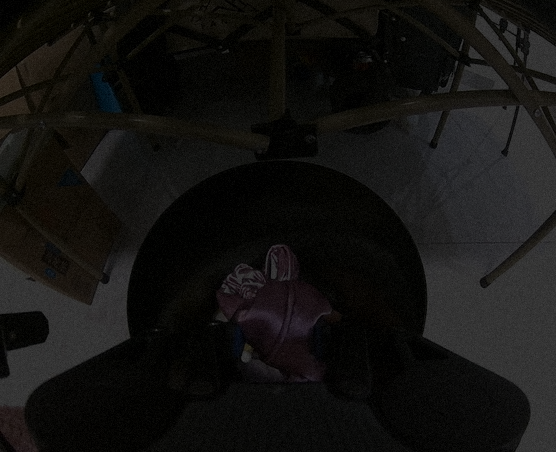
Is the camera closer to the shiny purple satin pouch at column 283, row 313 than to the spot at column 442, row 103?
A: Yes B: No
A
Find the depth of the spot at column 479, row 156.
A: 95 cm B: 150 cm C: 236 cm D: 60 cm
D
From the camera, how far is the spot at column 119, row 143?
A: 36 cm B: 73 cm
B
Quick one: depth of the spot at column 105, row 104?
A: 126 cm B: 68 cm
B
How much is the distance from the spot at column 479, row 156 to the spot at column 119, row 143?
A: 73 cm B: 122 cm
B
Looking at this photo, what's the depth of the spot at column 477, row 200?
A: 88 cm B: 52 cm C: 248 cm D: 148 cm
B
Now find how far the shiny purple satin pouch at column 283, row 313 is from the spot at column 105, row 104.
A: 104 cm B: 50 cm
A
